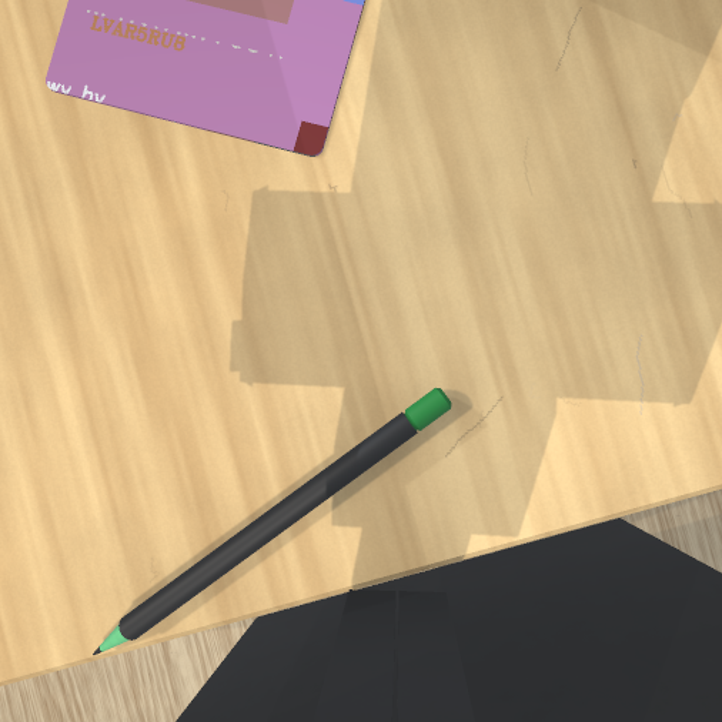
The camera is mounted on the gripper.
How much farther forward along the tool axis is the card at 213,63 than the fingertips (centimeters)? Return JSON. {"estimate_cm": 0.8}
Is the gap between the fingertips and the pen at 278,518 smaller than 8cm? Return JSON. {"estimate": true}
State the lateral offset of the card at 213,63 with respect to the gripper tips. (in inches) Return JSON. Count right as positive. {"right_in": -2.1}
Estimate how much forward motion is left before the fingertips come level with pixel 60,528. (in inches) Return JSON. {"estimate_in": 0.3}
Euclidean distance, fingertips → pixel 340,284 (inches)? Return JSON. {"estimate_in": 3.6}
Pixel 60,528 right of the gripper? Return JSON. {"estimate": false}
